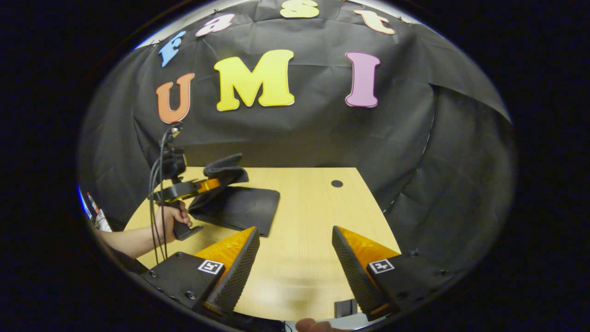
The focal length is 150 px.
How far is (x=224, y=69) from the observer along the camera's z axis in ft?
1.211

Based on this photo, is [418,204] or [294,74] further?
[418,204]

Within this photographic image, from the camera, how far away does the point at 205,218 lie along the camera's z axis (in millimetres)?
410

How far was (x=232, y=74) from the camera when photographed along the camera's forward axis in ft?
1.259

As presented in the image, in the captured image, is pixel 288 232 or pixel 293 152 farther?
pixel 293 152

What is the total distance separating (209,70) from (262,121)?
33.9 centimetres

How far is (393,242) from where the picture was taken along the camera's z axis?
0.330 m

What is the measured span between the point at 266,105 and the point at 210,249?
49.6cm

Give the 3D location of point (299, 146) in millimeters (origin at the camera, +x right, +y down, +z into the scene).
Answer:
(15, -98, 552)

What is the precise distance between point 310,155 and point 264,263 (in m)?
0.456

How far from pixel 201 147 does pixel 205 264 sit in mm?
635

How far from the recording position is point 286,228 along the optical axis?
0.422m

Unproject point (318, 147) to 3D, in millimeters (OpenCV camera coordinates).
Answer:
(86, -96, 549)

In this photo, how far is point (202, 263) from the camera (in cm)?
6.1

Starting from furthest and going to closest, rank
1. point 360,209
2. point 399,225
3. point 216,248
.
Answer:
point 399,225
point 360,209
point 216,248

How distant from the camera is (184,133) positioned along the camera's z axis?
0.506 m

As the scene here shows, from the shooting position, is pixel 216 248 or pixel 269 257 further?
pixel 269 257

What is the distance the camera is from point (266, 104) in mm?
462

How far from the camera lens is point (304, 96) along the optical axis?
44.8 cm

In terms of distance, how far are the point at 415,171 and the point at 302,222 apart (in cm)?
61.6

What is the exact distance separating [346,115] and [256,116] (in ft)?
1.054

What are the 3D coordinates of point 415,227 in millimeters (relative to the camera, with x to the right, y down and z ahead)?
(739, 404, 626)

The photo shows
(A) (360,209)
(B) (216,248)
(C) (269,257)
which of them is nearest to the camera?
(B) (216,248)
